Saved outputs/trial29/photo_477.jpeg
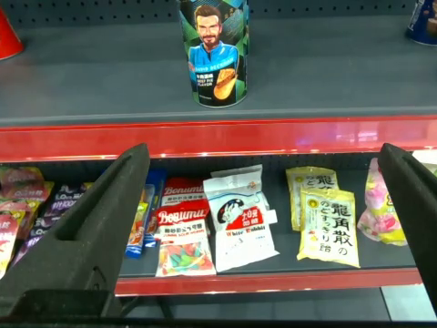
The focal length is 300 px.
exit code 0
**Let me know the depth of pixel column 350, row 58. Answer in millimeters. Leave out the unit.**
417

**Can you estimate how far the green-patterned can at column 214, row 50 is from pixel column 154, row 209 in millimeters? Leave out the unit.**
524

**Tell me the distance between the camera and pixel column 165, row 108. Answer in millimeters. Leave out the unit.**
351

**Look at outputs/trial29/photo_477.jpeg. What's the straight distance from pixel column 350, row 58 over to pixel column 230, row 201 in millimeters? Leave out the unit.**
403

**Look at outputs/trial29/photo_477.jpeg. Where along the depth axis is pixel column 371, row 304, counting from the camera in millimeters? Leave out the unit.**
926

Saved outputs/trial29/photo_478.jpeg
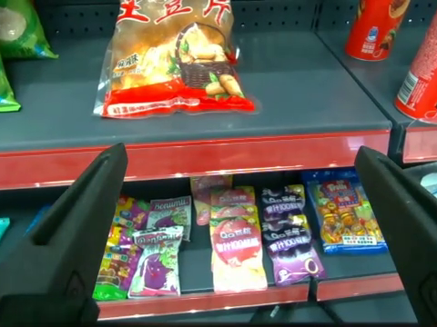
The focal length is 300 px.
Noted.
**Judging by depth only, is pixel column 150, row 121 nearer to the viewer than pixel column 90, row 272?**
no

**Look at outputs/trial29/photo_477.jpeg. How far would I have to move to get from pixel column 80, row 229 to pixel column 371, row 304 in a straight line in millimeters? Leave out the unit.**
1084

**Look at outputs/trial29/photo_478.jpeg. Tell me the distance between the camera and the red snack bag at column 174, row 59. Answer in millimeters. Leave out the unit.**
333

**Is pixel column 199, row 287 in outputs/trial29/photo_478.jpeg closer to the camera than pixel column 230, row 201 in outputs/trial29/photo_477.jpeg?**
yes

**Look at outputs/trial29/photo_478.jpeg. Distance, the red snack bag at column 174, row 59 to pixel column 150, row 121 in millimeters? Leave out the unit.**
74

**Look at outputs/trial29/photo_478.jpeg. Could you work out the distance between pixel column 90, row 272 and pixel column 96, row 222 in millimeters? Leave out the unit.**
14

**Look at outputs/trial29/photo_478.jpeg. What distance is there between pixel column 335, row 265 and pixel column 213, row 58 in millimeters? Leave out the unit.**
523

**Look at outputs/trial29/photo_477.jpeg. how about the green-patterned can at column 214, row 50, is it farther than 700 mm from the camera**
no

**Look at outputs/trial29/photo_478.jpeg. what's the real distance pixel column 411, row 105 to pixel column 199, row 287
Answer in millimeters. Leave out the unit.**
491

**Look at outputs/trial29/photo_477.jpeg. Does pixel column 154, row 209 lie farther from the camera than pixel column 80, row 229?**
yes

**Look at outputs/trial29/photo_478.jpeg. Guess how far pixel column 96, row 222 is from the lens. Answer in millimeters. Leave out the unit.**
90

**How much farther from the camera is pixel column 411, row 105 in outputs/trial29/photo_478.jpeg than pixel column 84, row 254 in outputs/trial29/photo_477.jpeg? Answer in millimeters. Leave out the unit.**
268

